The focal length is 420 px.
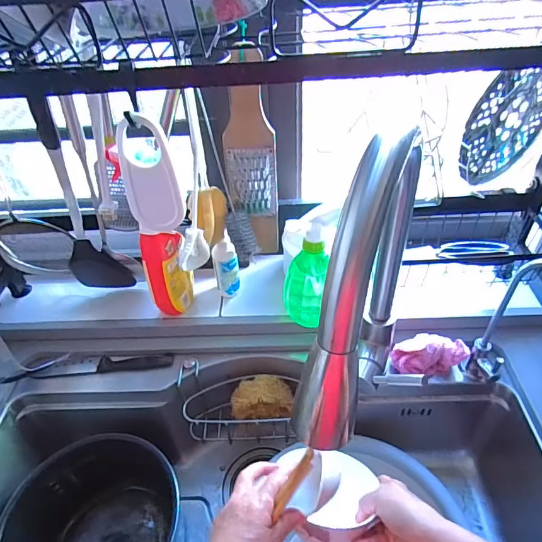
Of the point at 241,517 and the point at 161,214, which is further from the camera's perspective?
the point at 241,517

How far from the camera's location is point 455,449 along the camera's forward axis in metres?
0.725

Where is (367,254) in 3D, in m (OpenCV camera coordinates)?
(0.062, -0.011, 0.268)

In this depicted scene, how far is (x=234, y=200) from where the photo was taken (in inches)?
23.37

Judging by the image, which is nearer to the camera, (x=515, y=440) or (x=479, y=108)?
(x=479, y=108)

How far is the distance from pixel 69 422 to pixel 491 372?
0.700m

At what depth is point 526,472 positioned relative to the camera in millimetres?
573

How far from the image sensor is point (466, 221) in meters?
0.641

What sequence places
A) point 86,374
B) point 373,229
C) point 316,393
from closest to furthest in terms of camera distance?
point 373,229
point 316,393
point 86,374

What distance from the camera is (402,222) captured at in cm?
44.9

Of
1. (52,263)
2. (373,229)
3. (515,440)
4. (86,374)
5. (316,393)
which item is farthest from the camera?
(52,263)

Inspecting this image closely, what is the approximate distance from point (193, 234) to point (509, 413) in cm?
52.4

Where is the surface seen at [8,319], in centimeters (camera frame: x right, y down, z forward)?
(-45.5, 8.4, 72.2)

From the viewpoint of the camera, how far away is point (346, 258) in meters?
0.269

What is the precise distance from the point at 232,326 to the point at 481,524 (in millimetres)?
497

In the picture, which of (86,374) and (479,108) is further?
(86,374)

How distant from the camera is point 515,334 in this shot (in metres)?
0.654

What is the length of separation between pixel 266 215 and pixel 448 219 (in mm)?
277

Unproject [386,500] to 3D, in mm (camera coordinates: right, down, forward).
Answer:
(120, 238, 431)

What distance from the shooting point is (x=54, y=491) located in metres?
0.650

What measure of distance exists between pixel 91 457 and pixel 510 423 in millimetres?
678

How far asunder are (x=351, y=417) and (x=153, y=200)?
0.765 feet

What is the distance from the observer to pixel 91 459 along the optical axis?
722mm
